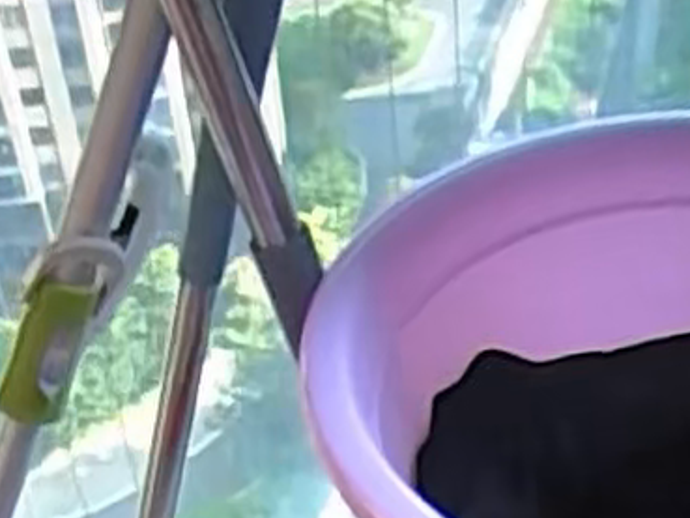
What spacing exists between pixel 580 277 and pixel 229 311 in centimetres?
19.8

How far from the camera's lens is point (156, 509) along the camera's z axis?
82.5cm

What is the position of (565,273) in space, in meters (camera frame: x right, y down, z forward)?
(0.124, 0.009, 0.762)

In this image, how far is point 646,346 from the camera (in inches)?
29.15

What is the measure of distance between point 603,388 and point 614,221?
9.9cm

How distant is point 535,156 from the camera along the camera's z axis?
0.761 meters

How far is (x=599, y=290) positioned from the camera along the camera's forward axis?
0.760 meters

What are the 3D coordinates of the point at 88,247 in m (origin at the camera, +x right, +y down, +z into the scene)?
(-0.125, -0.005, 0.673)

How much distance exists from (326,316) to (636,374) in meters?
0.172

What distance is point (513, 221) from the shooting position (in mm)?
760

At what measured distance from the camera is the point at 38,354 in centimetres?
70.2

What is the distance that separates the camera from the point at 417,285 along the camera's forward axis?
74.4 centimetres

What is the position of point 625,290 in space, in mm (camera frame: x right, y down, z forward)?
(158, 18, 759)

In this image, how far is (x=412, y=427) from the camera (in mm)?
762

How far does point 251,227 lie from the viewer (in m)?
0.675
